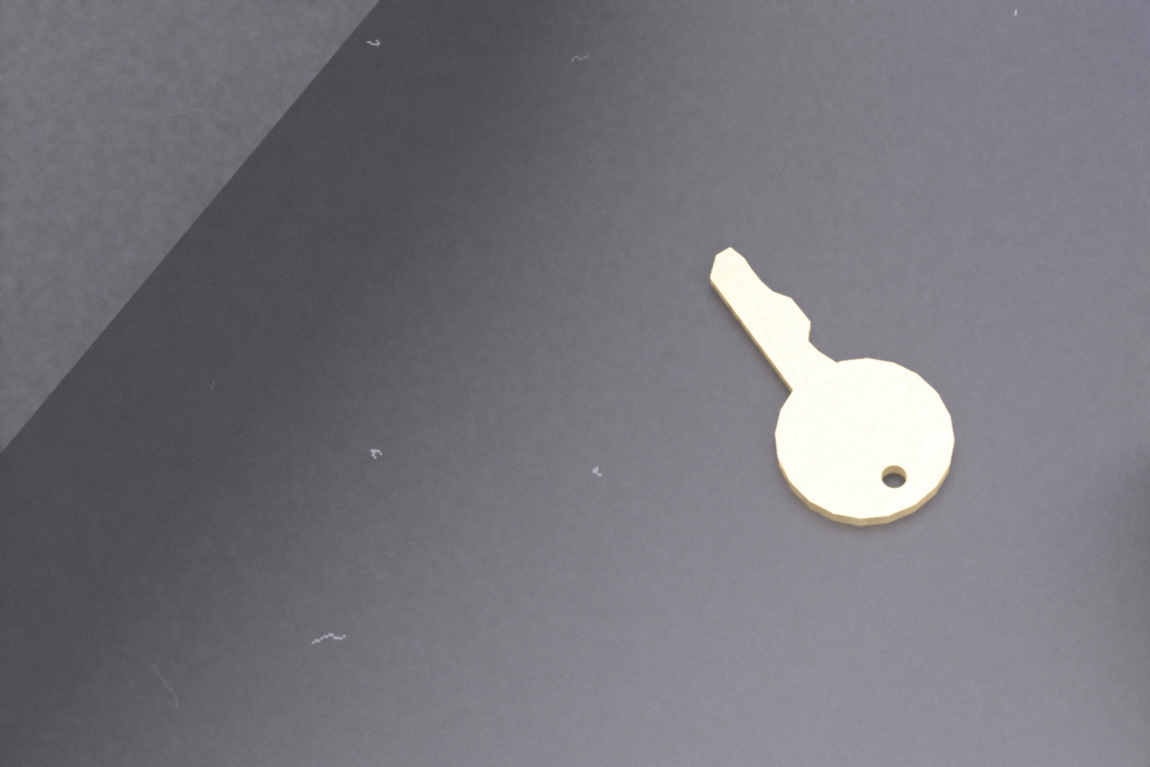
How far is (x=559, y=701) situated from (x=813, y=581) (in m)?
0.042

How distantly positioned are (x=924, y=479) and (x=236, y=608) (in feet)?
0.354

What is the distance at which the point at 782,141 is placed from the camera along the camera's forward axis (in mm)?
327

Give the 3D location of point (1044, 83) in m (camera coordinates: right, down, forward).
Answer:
(0.079, -0.050, 0.325)

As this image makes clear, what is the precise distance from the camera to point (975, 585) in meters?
0.287

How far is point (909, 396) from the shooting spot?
11.77 inches

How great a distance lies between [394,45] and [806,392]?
0.338ft

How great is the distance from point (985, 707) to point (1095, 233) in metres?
0.082

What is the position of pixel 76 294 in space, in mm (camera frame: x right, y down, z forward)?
(-82, -15, 316)

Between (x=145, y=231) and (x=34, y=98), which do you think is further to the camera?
(x=145, y=231)

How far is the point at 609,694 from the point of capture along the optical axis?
0.941ft

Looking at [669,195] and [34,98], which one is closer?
[34,98]

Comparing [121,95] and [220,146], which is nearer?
[121,95]

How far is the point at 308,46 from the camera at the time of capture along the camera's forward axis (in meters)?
0.340

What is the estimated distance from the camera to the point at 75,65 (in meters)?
0.290

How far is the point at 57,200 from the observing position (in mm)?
301

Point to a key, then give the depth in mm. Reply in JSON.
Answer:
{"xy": [841, 412], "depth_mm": 299}

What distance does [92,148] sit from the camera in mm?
302
